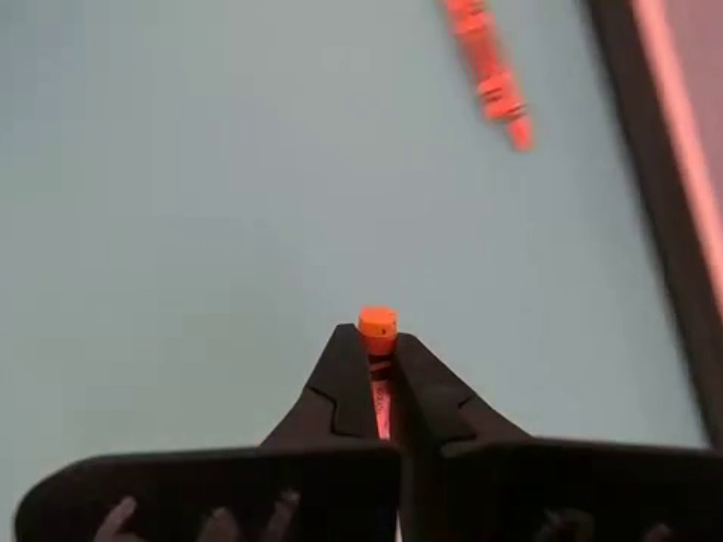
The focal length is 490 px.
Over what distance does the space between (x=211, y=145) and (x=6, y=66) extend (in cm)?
11.7

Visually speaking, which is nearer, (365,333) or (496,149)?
(365,333)

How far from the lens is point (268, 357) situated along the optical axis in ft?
0.877

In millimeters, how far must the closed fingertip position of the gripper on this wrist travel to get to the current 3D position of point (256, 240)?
171

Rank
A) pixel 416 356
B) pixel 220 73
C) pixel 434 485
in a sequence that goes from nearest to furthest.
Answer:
pixel 434 485 → pixel 416 356 → pixel 220 73

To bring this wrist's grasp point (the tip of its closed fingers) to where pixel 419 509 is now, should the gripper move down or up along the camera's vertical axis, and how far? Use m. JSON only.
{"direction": "down", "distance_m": 0.018}

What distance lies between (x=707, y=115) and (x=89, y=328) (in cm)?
35.8

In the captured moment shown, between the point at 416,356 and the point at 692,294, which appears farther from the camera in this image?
the point at 692,294

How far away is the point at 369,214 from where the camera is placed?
27.2 cm

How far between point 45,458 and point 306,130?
23.0cm

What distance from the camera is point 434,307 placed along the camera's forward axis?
27.6cm

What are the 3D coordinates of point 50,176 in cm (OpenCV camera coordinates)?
(-16.9, -5.1, 25.4)

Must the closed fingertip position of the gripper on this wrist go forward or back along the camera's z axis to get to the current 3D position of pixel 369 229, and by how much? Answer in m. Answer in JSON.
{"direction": "forward", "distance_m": 0.162}

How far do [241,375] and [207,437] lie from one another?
3.9 cm

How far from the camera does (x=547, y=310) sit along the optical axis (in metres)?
0.282

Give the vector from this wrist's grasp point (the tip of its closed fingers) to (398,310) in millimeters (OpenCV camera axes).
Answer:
(16, 3, 164)

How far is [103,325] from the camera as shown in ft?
0.846

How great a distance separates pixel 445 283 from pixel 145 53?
0.677 feet

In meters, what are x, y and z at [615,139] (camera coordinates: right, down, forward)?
(0.142, -0.074, 0.284)

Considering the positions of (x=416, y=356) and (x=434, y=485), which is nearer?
(x=434, y=485)

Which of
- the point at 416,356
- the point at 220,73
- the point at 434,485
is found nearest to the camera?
the point at 434,485

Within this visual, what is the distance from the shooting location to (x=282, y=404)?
0.268m

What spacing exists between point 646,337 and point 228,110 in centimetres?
26.7

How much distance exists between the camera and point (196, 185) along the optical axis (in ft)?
0.858

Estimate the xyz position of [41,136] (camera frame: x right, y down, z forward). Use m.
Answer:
(-0.173, -0.073, 0.252)

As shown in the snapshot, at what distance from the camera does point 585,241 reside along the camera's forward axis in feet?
0.932

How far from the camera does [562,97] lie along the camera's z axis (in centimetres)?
27.8
